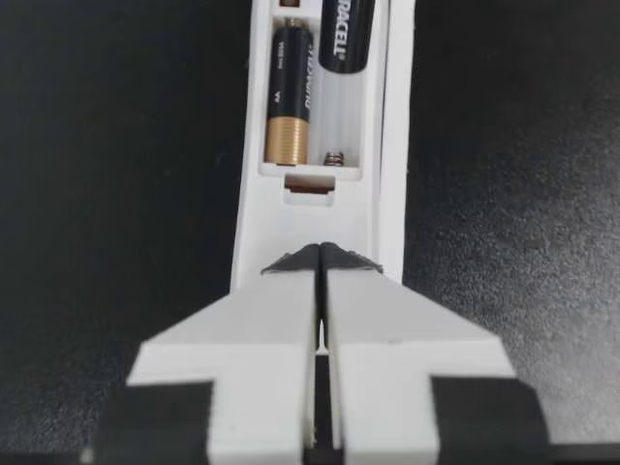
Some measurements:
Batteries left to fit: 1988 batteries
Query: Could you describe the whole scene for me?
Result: A white device with an open battery compartment lies on a dark, speckled surface. One black and copper Duracell battery sits in the left side of the compartment, and another is partly visible over the right side at the top of the view. The pale fingers of a gripper reach in from the bottom.
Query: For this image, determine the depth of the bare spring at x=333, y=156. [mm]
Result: About 195 mm
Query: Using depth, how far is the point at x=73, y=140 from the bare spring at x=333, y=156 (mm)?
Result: About 99 mm
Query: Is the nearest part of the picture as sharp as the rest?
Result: No, it's blurrier
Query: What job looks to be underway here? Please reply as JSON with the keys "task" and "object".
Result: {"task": "inserting or removing batteries", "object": "white device with an open battery compartment"}
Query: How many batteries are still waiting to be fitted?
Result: 1988 batteries
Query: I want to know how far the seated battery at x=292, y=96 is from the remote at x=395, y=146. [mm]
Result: About 41 mm
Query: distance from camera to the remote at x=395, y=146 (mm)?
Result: About 211 mm
